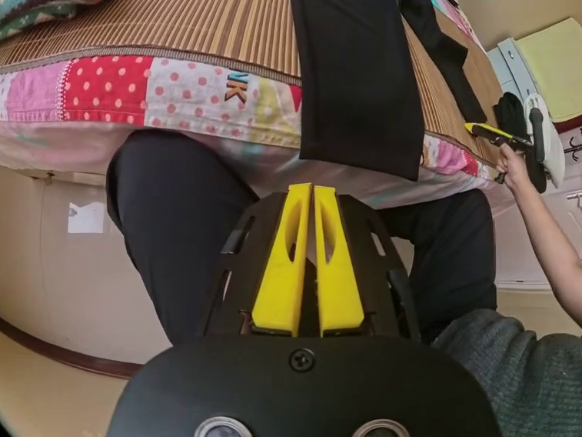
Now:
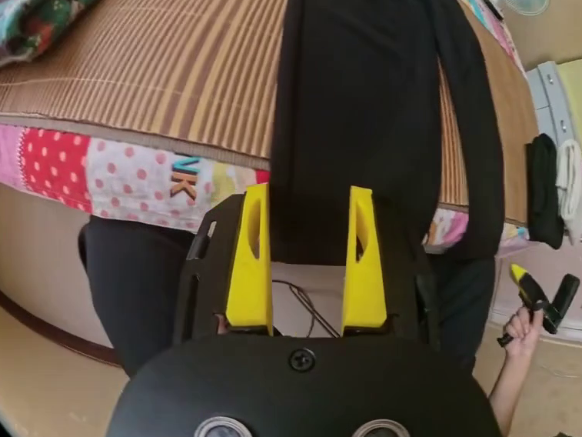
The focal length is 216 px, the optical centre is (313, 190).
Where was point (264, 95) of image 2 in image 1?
[287, 40]
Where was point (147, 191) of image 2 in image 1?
[205, 96]
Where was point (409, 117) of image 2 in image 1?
[389, 64]
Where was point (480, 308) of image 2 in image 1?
[484, 235]
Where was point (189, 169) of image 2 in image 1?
[241, 79]
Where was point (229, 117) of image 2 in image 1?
[266, 50]
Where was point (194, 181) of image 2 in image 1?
[245, 88]
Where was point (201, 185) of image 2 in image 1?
[250, 91]
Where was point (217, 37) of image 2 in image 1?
[247, 5]
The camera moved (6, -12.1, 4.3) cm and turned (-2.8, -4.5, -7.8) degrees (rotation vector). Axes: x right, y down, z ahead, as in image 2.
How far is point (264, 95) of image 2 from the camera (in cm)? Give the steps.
In image 1: (287, 40)
Lens distortion: too large to triangulate
Estimated depth ≈ 19.6 cm
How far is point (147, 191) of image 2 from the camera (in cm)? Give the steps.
In image 1: (205, 96)
Lens distortion: too large to triangulate
Estimated depth ≈ 15.5 cm
